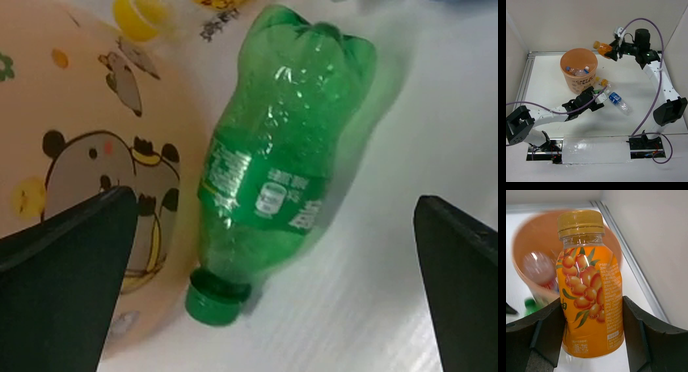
<question>how far away is the green bottle at (x=289, y=142) from the camera in this shot
Tell me briefly.</question>
<answer>8.7 in from the camera.</answer>
<question>how far away is the point at (x=321, y=256) from the camera in this shot
Tell me briefly.</question>
<answer>10.3 in from the camera.</answer>
<question>how far away is the point at (x=291, y=117) from the camera in this shot
Tell me briefly.</question>
<answer>8.7 in from the camera.</answer>
<question>how far away is the point at (x=493, y=47) from the camera in this shot
Tell me briefly.</question>
<answer>8.8 in from the camera.</answer>
<question>how far away is the point at (x=393, y=45) from the camera in this shot
Tell me briefly.</question>
<answer>9.9 in from the camera.</answer>
<question>how far away is the point at (x=494, y=114) from the camera in this shot
Tell me briefly.</question>
<answer>8.7 in from the camera.</answer>
<question>Checking: how far is the point at (x=346, y=267) from my camera right now? Answer in a sentence.</question>
<answer>It's 9.9 in away.</answer>
